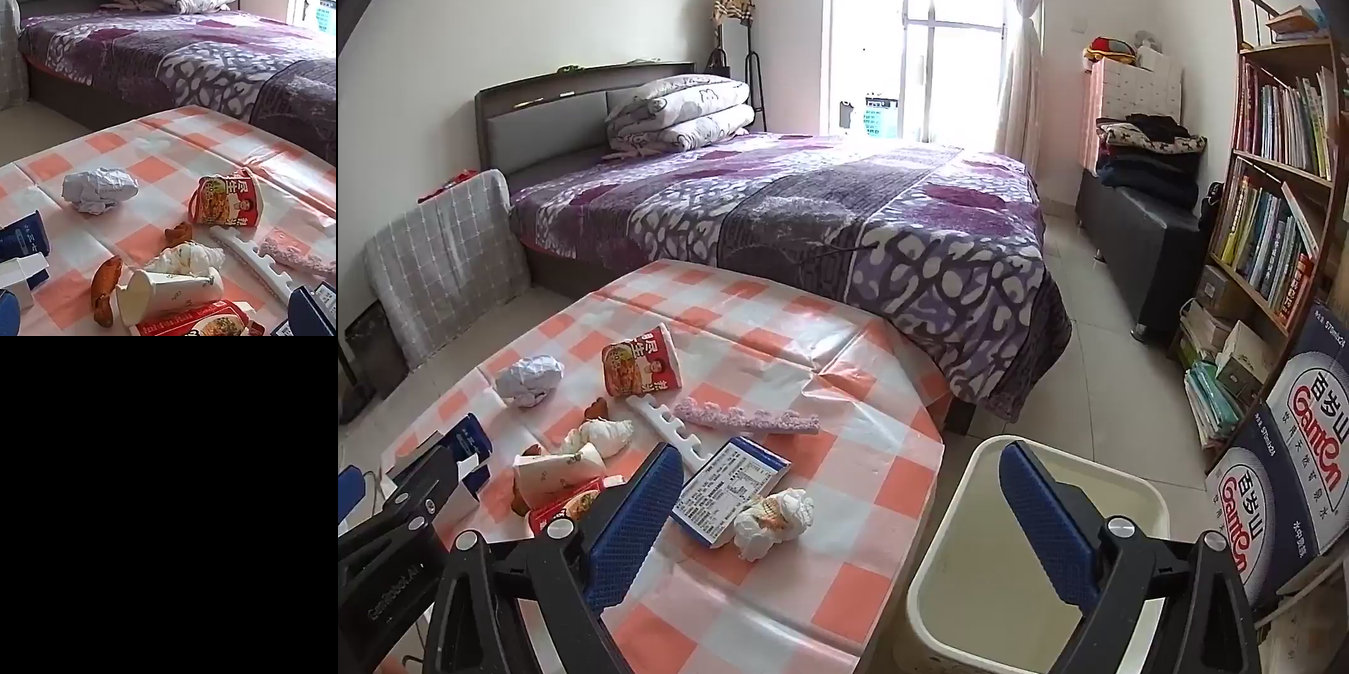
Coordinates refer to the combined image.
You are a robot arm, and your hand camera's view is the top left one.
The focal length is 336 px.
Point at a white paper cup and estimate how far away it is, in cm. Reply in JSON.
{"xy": [169, 294], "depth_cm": 25.0}
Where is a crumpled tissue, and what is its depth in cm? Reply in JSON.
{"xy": [193, 259], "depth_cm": 33.2}
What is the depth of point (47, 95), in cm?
134.1
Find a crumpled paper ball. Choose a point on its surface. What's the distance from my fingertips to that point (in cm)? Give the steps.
Where the fingertips would meet: at (153, 287), depth ≈ 13.1 cm
Crumpled paper ball: at (99, 191), depth ≈ 39.7 cm
Forward = object depth − fingertip depth = 39.7 − 13.1 = 26.6 cm
Right of the fingertips ≈ -6.6 cm
Down from the fingertips ≈ -4.5 cm
Total distance = √(forward² + right² + down²) = √(26.6² + (-6.6)² + (-4.5)²) = 27.8 cm
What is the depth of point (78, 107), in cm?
117.6
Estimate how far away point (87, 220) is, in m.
0.411
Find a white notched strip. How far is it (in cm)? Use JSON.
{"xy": [251, 259], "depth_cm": 34.8}
